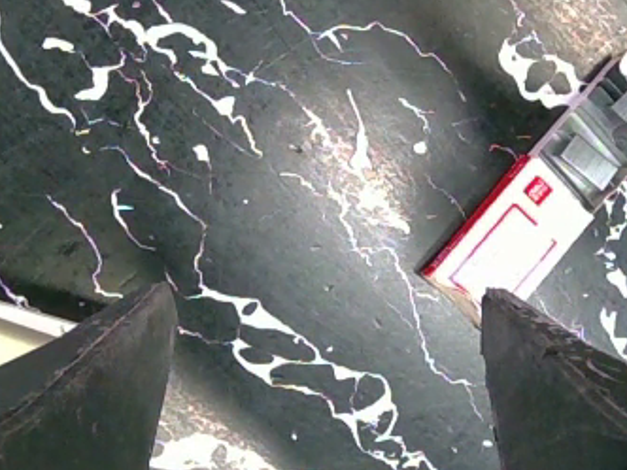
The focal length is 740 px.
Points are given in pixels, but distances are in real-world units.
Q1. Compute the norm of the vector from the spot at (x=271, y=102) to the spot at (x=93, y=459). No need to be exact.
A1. 21 cm

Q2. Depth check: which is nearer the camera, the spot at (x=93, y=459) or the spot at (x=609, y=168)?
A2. the spot at (x=93, y=459)

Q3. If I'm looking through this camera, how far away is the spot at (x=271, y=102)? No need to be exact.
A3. 30 cm

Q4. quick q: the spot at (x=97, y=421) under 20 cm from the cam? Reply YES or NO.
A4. YES

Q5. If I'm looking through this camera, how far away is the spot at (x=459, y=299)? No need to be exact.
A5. 31 cm

